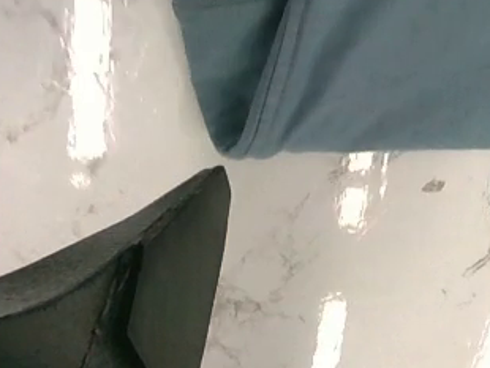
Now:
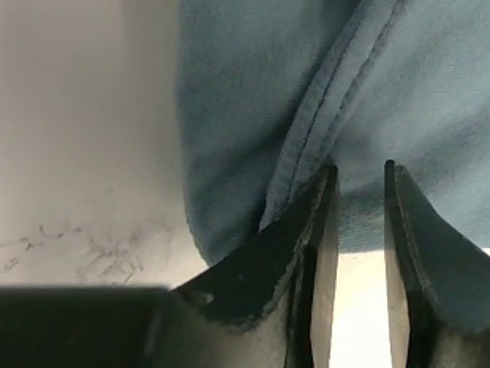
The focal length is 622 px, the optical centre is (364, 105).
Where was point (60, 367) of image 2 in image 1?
on the gripper
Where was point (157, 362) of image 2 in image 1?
on the gripper
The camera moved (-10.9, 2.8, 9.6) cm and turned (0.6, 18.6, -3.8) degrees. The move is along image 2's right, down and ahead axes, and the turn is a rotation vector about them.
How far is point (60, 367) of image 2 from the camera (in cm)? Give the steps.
Same point in image 1: it moves with the camera, so can't triangulate
Estimated depth ≈ 3.1 cm
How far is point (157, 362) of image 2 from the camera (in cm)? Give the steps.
Same point in image 1: it moves with the camera, so can't triangulate
Estimated depth ≈ 3.3 cm
